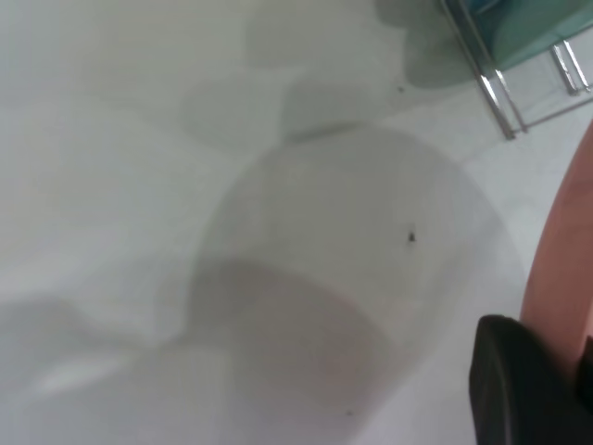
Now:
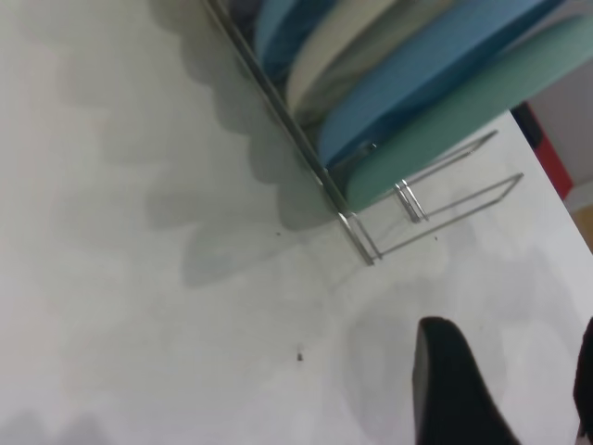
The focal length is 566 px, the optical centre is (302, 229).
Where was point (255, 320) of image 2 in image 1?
[365, 188]
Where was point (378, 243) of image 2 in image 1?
[524, 112]
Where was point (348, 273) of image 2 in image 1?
[482, 146]
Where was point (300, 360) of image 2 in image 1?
[411, 240]
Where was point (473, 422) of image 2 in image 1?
on the gripper
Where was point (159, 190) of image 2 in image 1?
[263, 21]
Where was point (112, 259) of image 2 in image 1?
[205, 97]
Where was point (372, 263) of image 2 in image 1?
[512, 137]
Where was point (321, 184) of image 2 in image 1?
[460, 34]
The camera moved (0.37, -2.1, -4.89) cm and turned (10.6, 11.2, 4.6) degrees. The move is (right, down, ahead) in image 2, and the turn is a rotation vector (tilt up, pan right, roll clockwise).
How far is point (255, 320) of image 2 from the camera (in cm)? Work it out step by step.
In image 1: (365, 188)
Lens distortion: small
Corrected for the turn = (365, 188) rotated by (-10.6, -11.2, -4.6) degrees = (255, 293)
Disparity in y = 293 − 320 = -27 px
Pixels from centre = 293 − 229 = 64 px
Depth = (focal length × move down − pixels from centre × move ahead) / disparity = (566 × (-2.1) − 64 × (-4.89)) / (-27) = (-1188.6 − (-312.96)) / (-27) = -875.64 / (-27) = 32.4 cm
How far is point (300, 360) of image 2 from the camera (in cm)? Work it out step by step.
In image 1: (411, 240)
Lens distortion: small
Corrected for the turn = (411, 240) rotated by (-10.6, -11.2, -4.6) degrees = (305, 341)
Disparity in y = 341 − 360 = -19 px
Pixels from centre = 341 − 229 = 112 px
Depth = (focal length × move down − pixels from centre × move ahead) / disparity = (566 × (-2.1) − 112 × (-4.89)) / (-19) = (-1188.6 − (-547.68)) / (-19) = -640.92 / (-19) = 33.7 cm
